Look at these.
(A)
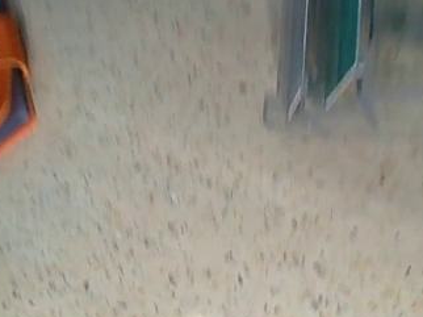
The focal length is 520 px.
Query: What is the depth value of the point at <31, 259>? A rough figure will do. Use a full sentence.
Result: Measured from the camera, the point at <31, 259> is 30 centimetres away.
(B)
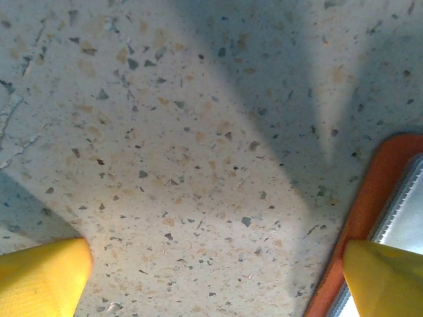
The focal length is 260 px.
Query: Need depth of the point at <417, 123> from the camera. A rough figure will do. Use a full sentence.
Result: The point at <417, 123> has a depth from the camera of 8 centimetres.
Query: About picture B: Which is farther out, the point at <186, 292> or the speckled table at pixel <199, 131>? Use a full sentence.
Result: Of the pair the point at <186, 292> and the speckled table at pixel <199, 131>, the one farther out is the point at <186, 292>.
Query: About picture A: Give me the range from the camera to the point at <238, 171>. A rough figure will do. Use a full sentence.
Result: In camera coordinates, the point at <238, 171> has a depth of 23 centimetres.
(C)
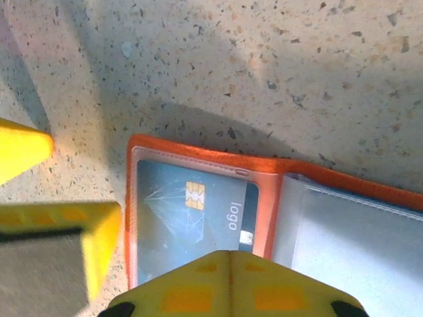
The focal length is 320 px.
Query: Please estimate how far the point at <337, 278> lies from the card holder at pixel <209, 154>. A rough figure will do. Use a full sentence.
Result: distance from the point at <337, 278> to the card holder at pixel <209, 154> is roughly 6 centimetres
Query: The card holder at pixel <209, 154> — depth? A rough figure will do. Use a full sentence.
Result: The card holder at pixel <209, 154> has a depth from the camera of 12 centimetres.
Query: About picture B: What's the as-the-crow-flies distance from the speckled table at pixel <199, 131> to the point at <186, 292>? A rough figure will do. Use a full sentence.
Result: Between the speckled table at pixel <199, 131> and the point at <186, 292>, the distance is 7 centimetres.
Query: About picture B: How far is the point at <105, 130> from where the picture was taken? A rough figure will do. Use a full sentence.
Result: Measured from the camera, the point at <105, 130> is 7 centimetres away.
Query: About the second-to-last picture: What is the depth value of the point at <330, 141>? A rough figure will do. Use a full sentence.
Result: The distance between the lens and the point at <330, 141> is 8 centimetres.
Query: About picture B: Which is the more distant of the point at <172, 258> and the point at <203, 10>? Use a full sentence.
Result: Of the point at <172, 258> and the point at <203, 10>, the more remote from the camera is the point at <172, 258>.
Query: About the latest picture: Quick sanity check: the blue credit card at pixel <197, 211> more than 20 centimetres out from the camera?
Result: Nope
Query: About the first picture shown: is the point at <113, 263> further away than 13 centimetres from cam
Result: Yep
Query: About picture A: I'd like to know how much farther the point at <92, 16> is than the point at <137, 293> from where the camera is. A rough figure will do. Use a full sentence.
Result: The depth of the point at <92, 16> exceeds that of the point at <137, 293> by 4 centimetres.
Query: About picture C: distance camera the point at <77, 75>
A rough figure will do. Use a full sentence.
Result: The distance from the camera to the point at <77, 75> is 19 centimetres.
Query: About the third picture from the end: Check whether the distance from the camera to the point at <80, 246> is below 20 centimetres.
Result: Nope
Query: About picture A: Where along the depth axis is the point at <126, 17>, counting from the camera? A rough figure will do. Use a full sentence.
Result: The range from the camera to the point at <126, 17> is 28 centimetres.
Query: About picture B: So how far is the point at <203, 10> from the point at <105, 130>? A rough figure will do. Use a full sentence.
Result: The actual distance between the point at <203, 10> and the point at <105, 130> is close to 4 centimetres.
